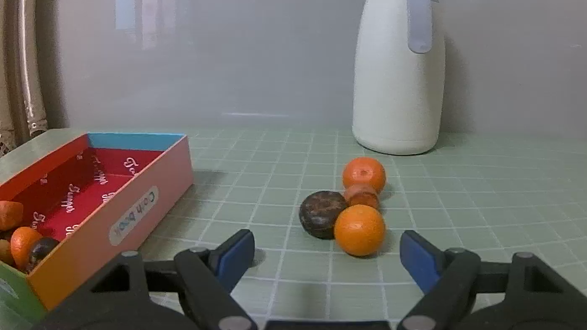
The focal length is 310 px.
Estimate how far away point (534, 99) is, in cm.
46.7
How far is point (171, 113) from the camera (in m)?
0.529
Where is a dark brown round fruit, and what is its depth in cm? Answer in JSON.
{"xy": [320, 210], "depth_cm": 24.2}
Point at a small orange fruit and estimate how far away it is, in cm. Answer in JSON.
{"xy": [360, 225], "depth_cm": 21.1}
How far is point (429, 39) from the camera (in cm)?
30.0
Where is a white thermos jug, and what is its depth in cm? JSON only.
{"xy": [399, 62], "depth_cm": 35.2}
